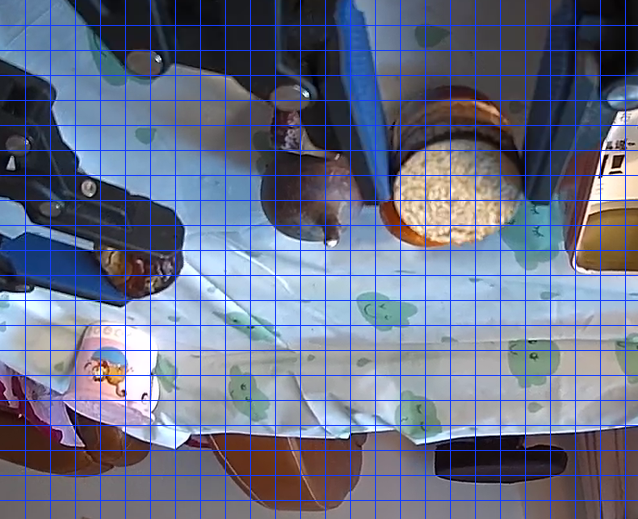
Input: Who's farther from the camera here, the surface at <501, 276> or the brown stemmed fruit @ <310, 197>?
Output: The surface at <501, 276>.
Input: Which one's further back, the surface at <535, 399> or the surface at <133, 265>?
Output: The surface at <535, 399>.
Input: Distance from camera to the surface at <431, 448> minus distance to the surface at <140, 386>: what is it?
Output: Around 192 centimetres.
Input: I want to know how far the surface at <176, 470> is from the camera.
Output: Around 251 centimetres.
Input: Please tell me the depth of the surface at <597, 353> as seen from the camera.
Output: Around 35 centimetres.
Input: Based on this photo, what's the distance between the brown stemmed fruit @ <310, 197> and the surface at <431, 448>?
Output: Around 245 centimetres.
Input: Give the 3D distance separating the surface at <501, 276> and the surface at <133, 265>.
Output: Around 22 centimetres.
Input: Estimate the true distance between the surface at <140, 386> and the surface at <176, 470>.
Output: Around 237 centimetres.
